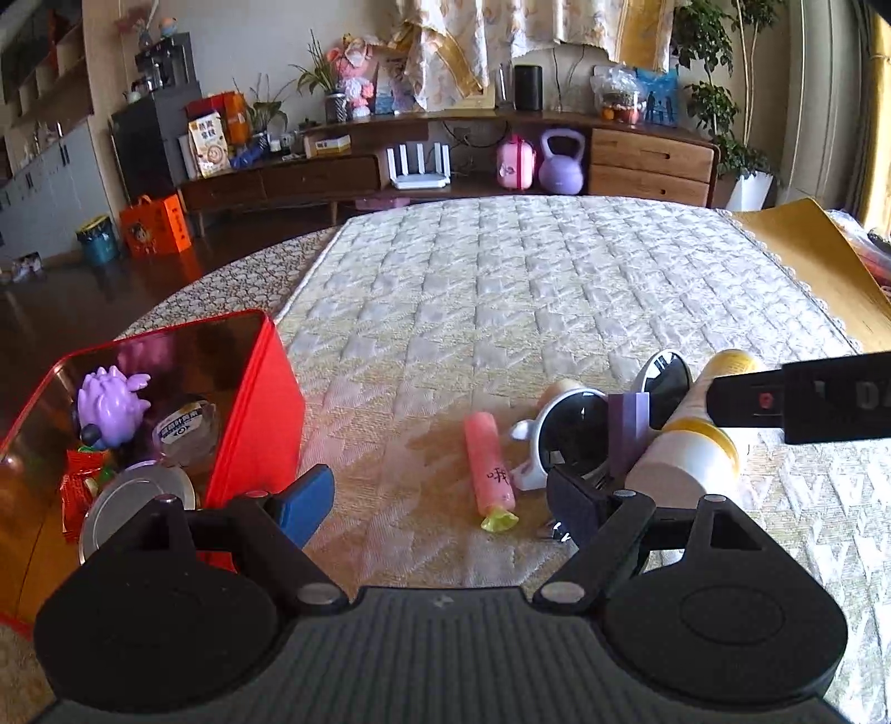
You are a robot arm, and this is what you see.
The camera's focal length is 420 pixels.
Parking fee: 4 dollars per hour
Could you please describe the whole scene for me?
A black gripper reaches over a table covered with a pale, textured cloth, where a pink tube-shaped item, sunglasses and a white-and-yellow cylinder lie near an open red box of small items. Behind the table is a room with a long wooden cabinet, potted plants and patterned curtains.
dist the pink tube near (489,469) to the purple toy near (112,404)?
0.212 m
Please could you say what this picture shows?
It shows a gripper's view of a cloth-covered table with several small objects on it, in a furnished room.
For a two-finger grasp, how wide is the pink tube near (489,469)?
0.015 m
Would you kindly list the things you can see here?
I can see a black gripper, a red box with a purple toy inside, a pink tube-shaped item, sunglasses, a white-and-yellow cylinder, a white router, a purple kettlebell, plants and a wooden cabinet.
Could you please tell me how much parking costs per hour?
4 dollars
